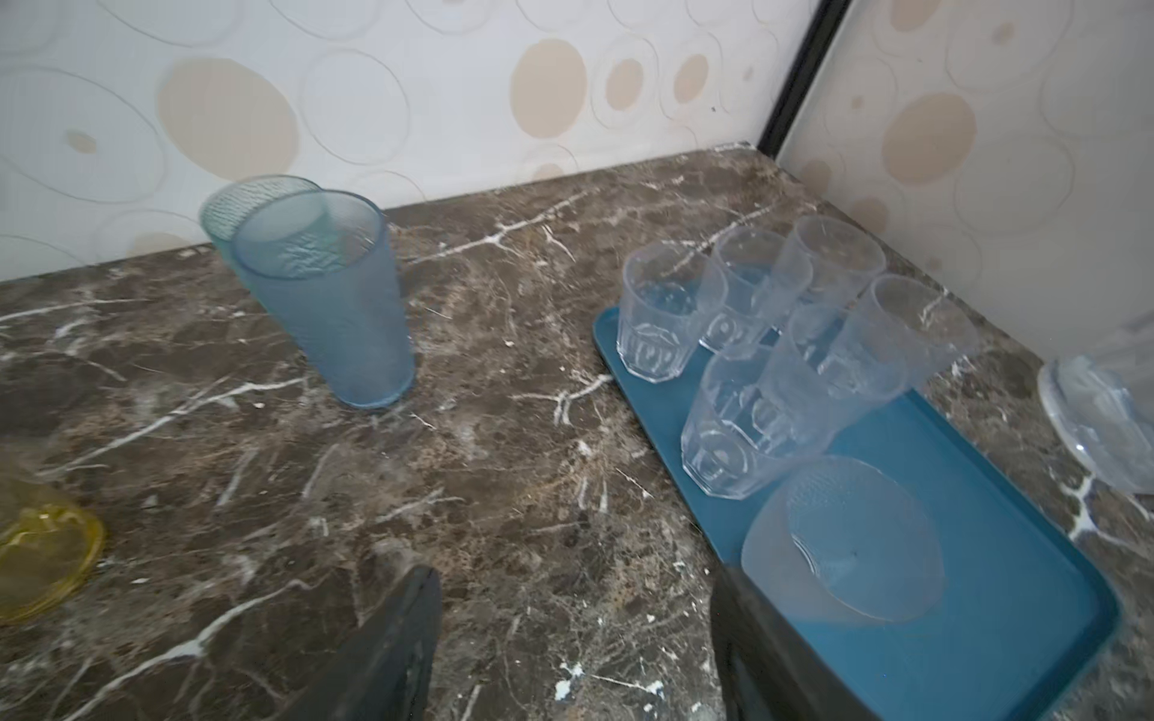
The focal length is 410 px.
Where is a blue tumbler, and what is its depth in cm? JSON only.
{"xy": [310, 246], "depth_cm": 28.8}
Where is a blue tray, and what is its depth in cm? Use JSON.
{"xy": [987, 659], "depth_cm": 26.9}
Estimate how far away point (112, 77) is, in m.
0.332
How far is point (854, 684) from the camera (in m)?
0.255
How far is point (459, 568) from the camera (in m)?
0.273
